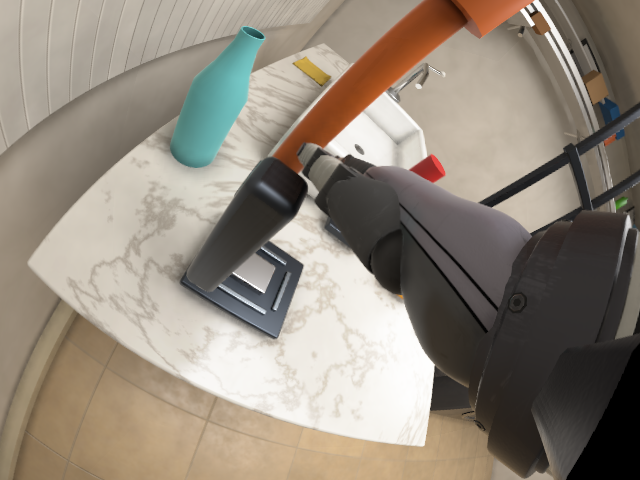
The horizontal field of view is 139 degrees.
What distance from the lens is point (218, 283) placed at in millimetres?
231

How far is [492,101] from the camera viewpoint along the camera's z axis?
1746 millimetres

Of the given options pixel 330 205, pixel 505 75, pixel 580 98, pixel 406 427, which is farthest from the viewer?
pixel 505 75

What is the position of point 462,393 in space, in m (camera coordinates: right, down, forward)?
(1.059, 1.141, 1.533)

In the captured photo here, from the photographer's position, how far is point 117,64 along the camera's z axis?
13.23 inches

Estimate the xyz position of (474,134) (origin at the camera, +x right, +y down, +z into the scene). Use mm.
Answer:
(1439, -983, 2034)

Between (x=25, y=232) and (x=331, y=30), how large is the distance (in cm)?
233.8

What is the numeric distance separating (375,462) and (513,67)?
3.17 m

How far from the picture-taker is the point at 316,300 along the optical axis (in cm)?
45.6

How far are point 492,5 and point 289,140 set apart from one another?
0.550ft

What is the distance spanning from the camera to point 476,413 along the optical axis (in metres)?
0.04

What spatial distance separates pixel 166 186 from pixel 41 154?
0.34m

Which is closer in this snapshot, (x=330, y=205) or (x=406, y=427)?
(x=330, y=205)

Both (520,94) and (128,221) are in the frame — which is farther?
(520,94)

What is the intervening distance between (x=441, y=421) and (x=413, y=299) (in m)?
2.61

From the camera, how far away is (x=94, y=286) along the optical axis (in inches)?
9.53

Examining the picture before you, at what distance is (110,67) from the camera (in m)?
0.32

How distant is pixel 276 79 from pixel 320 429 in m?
0.87

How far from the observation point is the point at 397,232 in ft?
0.26

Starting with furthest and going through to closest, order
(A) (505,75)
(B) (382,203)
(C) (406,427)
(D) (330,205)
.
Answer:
(A) (505,75) > (C) (406,427) > (D) (330,205) > (B) (382,203)

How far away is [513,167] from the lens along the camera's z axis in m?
2.11

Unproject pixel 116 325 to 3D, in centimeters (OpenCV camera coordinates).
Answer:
(-24.9, 10.5, 24.4)

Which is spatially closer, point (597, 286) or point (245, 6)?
point (597, 286)
